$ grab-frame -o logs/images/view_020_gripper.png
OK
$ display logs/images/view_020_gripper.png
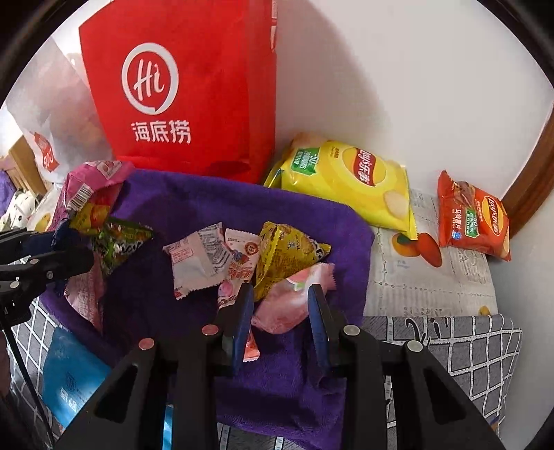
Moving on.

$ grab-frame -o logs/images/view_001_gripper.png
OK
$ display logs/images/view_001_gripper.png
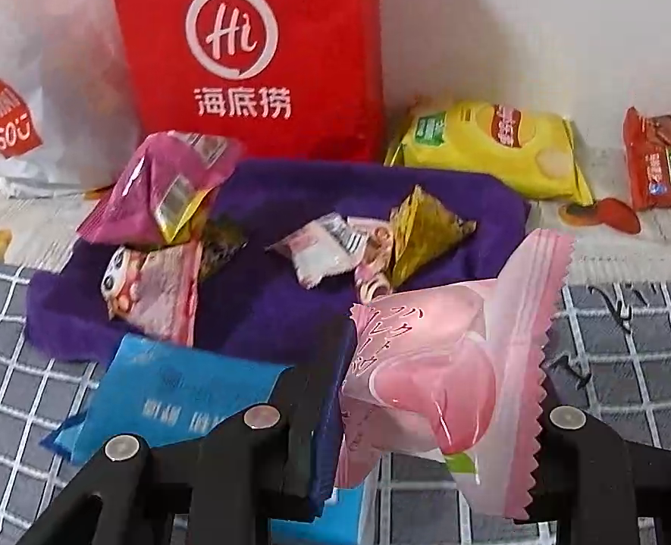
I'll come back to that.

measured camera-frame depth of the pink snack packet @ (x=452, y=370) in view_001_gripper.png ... 3.2 inches
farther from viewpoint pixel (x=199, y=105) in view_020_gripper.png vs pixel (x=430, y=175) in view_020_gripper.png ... Pixel (x=430, y=175) in view_020_gripper.png
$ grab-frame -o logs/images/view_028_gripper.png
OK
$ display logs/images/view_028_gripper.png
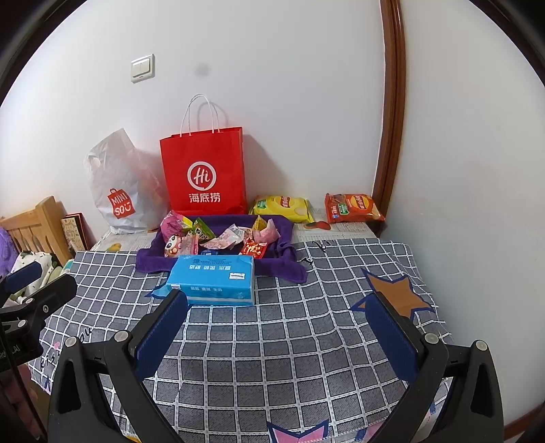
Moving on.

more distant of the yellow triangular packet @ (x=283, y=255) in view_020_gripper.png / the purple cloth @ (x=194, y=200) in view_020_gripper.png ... The purple cloth
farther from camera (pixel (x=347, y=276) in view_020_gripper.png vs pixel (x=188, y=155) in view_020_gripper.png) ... Pixel (x=188, y=155) in view_020_gripper.png
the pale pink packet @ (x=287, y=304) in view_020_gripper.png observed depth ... 5.4 inches
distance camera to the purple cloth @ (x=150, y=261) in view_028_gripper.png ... 15.9 inches
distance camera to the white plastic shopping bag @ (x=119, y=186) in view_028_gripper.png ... 18.2 inches
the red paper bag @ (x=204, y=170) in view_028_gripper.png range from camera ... 20.6 inches
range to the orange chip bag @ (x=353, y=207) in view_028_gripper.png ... 25.1 inches
